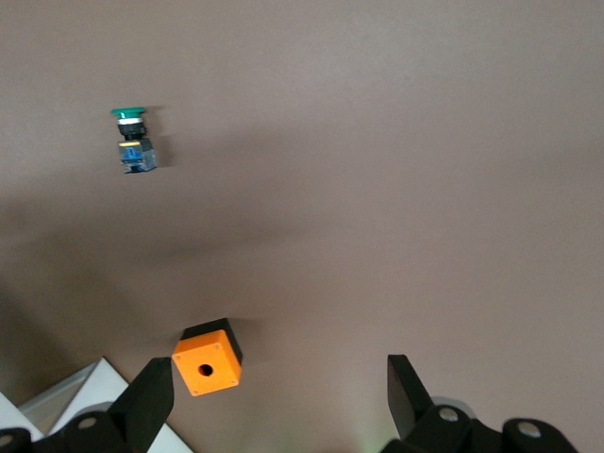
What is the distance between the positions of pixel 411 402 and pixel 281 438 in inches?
24.79

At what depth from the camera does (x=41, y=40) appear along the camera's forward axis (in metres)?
0.431

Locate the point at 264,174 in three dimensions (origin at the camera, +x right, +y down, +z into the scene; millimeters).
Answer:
(-53, -73, 493)

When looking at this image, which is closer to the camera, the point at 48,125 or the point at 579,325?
the point at 48,125

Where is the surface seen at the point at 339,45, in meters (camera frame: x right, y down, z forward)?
(0.043, -0.223, 0.444)

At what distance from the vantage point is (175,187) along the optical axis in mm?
495

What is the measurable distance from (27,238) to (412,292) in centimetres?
56.5

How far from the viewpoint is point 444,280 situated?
555 millimetres

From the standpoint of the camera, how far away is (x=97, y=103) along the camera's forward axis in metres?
0.457

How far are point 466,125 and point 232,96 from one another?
30.7 centimetres

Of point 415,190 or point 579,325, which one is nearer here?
point 415,190

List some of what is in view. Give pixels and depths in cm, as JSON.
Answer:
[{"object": "green-capped switch", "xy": [133, 142], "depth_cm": 44.1}]

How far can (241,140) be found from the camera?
1.568ft

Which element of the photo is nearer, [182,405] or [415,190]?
[415,190]

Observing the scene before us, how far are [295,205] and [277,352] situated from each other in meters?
0.248

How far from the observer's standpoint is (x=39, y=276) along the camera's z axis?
0.530 meters

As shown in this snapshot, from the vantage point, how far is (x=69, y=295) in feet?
1.779

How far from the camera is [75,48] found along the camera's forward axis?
0.436m
